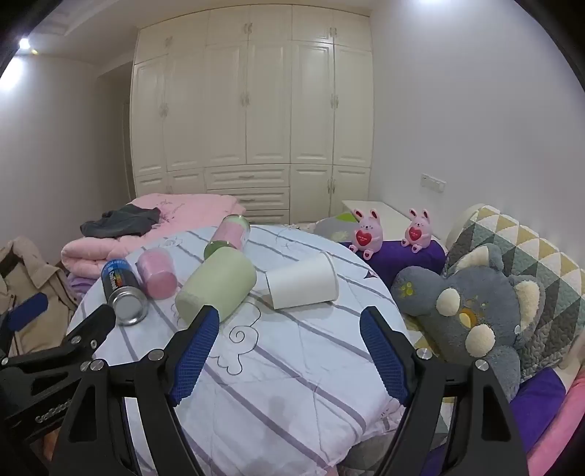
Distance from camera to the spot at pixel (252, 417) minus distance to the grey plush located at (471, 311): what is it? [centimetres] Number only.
-30.6
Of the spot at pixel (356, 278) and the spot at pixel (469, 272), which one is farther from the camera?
spot at pixel (469, 272)
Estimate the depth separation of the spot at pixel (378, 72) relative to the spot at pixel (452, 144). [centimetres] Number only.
55.6
